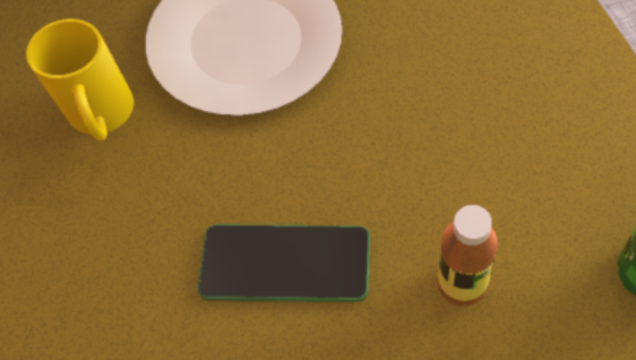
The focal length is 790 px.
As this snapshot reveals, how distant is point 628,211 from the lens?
2.468ft

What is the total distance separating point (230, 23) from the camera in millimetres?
908

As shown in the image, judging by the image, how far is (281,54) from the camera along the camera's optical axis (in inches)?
34.70

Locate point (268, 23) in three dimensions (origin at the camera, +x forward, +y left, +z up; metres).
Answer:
(0.904, 0.054, 0.173)

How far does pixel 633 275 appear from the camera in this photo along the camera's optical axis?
0.681 meters

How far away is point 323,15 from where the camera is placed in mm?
892

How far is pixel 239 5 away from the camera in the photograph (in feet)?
3.020

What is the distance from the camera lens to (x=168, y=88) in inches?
33.78

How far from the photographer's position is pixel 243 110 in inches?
32.93

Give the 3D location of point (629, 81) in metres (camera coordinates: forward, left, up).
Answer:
(0.826, -0.336, 0.107)

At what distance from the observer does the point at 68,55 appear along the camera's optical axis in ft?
2.769
